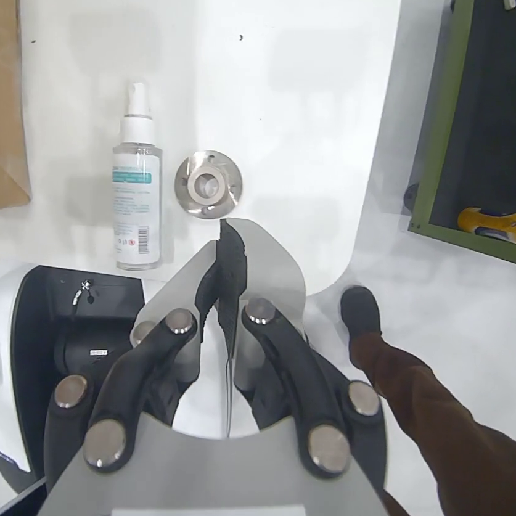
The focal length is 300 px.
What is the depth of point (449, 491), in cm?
40.8
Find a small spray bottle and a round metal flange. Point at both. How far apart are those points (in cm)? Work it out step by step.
Small spray bottle: pixel (137, 158), depth ~ 21.3 cm
Round metal flange: pixel (208, 182), depth ~ 24.0 cm
Difference across the image ~ 5.1 cm
Depth difference = 24.0 - 21.3 = 2.7 cm
Distance = sqrt(difference across the image**2 + depth difference**2) = sqrt(5.1**2 + 2.7**2) = 5.8 cm
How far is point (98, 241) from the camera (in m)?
0.268
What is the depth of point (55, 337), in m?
0.697
